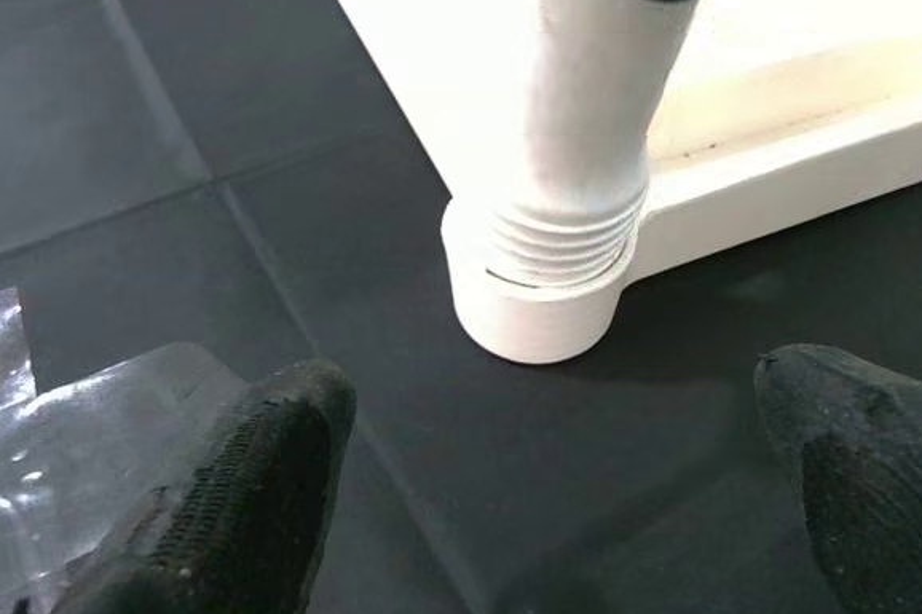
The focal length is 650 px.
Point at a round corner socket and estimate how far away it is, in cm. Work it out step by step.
Location: (530, 326)
Opposite edges: (451, 274), (615, 308)
Apparent size = √((615 − 451)² + (308 − 274)²) = 167 px
Real size ≈ 4.9 cm
Depth = focal length × real size / apparent size = 650 × 4.9 / 167 = 19.1 cm
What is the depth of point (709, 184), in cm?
20.5
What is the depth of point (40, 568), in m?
0.161
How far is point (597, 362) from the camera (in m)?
0.207
